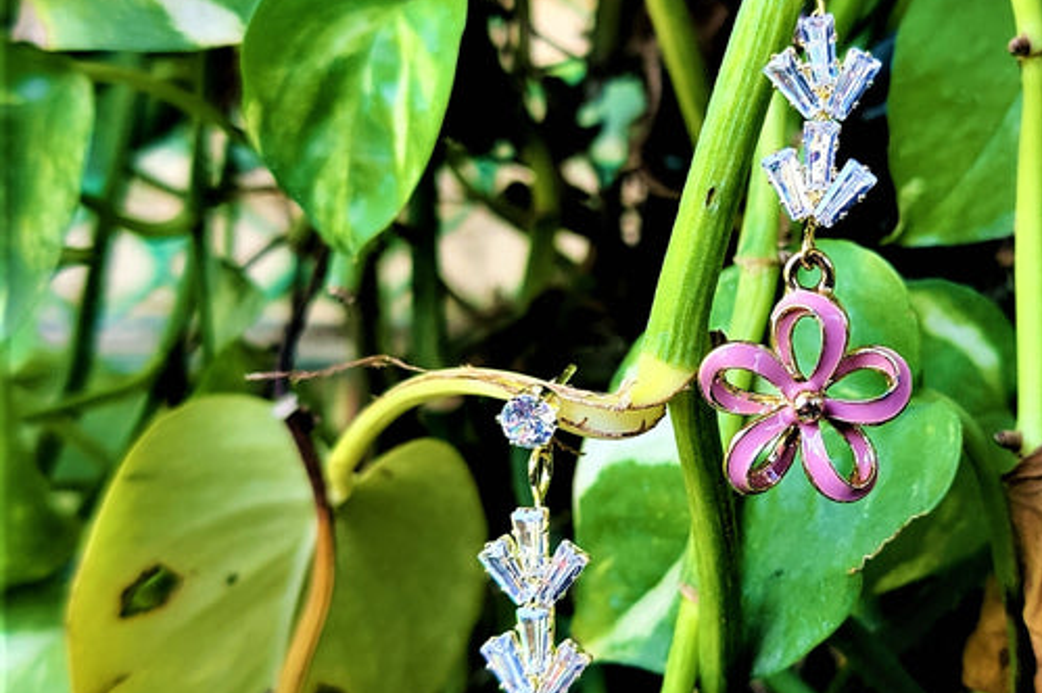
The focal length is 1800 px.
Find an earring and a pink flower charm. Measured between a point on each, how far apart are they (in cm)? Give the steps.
Earring: at (811, 264), depth ≈ 17.4 cm
Pink flower charm: at (802, 401), depth ≈ 16.5 cm
Offset across the image ≈ 1.3 cm
Depth offset = 17.4 - 16.5 = 0.9 cm
Distance = √(offset across the image² + depth offset²) = √(1.3² + 0.9²) = 1.6 cm
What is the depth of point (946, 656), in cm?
24.9
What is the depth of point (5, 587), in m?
0.269
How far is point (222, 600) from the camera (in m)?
0.239
